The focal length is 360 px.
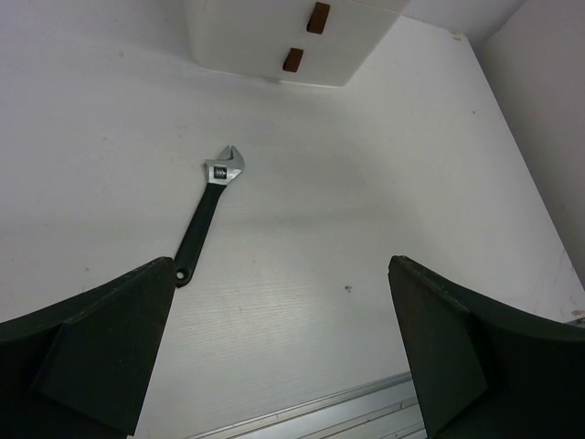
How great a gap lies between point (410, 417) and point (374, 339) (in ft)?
0.323

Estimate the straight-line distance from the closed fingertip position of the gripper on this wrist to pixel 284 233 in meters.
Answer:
0.296

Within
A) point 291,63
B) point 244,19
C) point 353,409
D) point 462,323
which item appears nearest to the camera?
point 462,323

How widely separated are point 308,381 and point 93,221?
11.08 inches

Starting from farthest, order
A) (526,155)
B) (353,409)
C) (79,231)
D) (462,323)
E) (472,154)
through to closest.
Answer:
(526,155) > (472,154) > (353,409) > (79,231) > (462,323)

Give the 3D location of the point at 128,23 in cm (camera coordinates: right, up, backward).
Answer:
(-22.2, 26.8, -47.0)

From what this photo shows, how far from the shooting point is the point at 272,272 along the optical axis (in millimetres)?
420

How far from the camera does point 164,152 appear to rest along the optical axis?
0.421m

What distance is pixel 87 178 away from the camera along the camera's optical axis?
0.374m

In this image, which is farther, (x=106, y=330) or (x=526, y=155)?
(x=526, y=155)

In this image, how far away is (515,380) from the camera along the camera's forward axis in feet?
0.210

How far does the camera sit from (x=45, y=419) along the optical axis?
0.075 meters

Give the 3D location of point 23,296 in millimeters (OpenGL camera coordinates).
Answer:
(-242, -64, -314)

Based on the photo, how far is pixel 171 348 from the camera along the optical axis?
346 mm

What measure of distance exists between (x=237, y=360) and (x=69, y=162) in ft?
0.894

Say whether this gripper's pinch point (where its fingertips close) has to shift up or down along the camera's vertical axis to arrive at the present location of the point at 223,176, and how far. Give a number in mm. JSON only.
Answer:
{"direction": "up", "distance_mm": 74}

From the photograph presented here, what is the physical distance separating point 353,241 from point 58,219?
0.341m

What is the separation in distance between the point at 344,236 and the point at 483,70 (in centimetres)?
72.3

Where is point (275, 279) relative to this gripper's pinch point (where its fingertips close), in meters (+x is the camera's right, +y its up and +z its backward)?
(-0.017, -0.048, -0.268)

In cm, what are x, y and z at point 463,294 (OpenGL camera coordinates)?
(4.6, -1.9, -9.7)

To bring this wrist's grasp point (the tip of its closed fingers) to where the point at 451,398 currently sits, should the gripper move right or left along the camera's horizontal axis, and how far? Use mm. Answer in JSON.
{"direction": "right", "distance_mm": 46}

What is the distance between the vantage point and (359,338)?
17.00 inches

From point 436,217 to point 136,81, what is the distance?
1.544 ft

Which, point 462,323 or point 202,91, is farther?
point 202,91

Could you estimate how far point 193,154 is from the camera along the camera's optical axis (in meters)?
0.436

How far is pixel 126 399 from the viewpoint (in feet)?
0.355
